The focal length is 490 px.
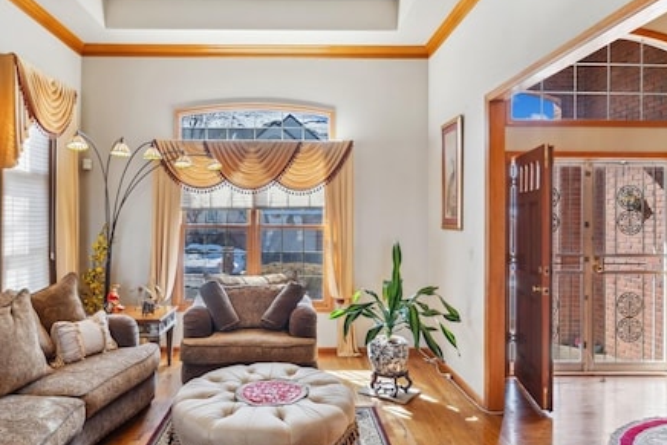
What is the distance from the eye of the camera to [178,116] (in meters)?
5.13

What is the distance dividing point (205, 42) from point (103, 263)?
98.7 inches

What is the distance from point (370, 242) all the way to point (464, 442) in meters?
2.43

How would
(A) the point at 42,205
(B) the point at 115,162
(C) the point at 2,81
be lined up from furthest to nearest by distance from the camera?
(B) the point at 115,162
(A) the point at 42,205
(C) the point at 2,81

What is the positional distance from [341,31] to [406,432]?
355 cm

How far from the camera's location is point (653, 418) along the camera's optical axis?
382 cm

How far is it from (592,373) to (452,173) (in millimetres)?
2341

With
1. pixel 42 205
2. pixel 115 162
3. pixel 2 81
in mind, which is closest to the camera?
pixel 2 81

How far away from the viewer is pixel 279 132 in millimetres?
5271

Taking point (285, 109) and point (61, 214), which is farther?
point (285, 109)

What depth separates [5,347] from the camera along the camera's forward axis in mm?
2499

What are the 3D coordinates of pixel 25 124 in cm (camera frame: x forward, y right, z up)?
(356, -238, 76)

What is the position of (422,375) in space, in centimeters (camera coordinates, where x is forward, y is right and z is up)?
(465, 81, -142)

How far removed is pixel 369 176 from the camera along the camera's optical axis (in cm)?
531

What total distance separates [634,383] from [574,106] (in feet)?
8.51

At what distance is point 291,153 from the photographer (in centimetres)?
503

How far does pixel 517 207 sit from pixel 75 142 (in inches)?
146

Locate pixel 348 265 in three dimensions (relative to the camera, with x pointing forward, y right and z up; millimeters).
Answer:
(5175, 135, -450)

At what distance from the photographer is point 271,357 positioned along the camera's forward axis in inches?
153

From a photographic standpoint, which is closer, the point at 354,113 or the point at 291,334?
the point at 291,334

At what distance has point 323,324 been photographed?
5208 mm

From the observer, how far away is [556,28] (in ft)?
9.63

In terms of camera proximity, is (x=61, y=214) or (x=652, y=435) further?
(x=61, y=214)
